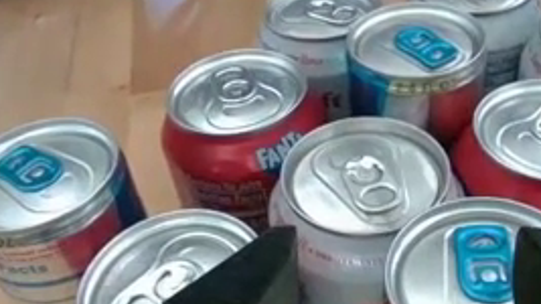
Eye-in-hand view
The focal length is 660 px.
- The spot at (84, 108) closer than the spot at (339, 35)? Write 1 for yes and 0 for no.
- 0
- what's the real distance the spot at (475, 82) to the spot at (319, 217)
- 84 mm.
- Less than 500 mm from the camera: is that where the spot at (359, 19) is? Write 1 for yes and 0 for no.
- 1
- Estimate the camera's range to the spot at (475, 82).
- 237 mm.
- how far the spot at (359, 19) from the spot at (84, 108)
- 274 mm.
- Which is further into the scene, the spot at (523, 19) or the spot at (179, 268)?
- The spot at (523, 19).
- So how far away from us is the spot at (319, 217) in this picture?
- 200 mm.
